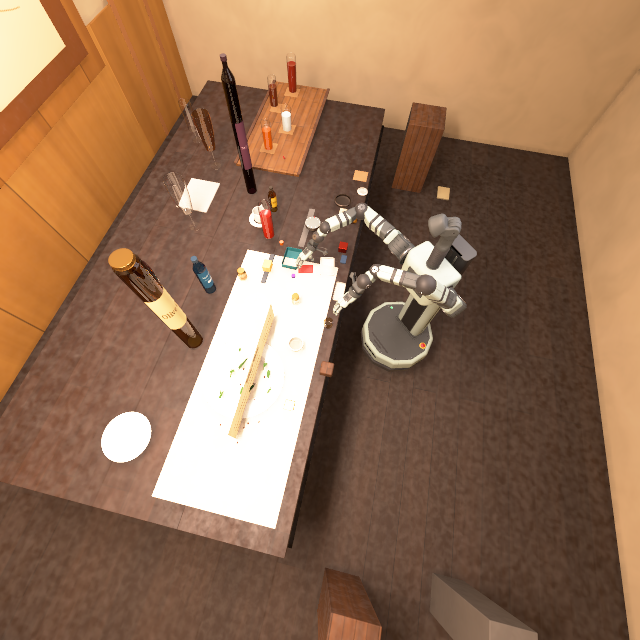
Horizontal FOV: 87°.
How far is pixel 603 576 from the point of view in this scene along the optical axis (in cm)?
209.3

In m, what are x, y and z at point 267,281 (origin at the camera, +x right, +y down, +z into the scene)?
(-0.324, -0.238, 2.058)

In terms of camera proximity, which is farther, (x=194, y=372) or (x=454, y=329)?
(x=454, y=329)

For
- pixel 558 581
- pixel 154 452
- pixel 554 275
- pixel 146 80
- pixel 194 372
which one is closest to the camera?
pixel 154 452

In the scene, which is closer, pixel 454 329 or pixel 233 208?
pixel 233 208

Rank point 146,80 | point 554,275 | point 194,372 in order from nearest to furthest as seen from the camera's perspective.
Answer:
point 194,372 < point 554,275 < point 146,80

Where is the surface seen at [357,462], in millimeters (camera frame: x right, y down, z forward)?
(264, 1002, 2343)

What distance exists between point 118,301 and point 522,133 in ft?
13.708

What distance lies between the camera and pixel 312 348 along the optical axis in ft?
6.165

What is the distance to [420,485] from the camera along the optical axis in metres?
2.289

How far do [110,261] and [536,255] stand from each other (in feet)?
11.185

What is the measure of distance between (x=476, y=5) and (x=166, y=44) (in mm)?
2940

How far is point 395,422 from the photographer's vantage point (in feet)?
8.077

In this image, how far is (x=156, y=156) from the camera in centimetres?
357.5

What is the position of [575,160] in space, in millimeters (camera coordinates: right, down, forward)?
(2713, -1693, 3536)

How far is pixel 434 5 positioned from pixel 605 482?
155.61 inches

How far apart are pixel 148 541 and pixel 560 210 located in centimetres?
450.2

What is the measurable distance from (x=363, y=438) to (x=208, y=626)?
142.6 cm

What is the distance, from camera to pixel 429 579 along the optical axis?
6.790ft

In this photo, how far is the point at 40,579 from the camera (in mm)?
2033

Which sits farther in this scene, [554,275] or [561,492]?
[554,275]

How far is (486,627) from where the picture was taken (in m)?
1.416

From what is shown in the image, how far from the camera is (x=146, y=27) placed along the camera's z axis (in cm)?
309.2
